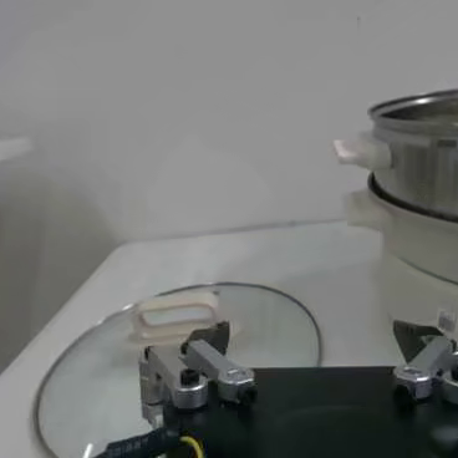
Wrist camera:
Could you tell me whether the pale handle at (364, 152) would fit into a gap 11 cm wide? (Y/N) Y
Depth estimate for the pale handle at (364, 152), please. 36.0 cm
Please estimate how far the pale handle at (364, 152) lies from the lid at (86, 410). 34.2 cm
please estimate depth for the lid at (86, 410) 37.0 cm
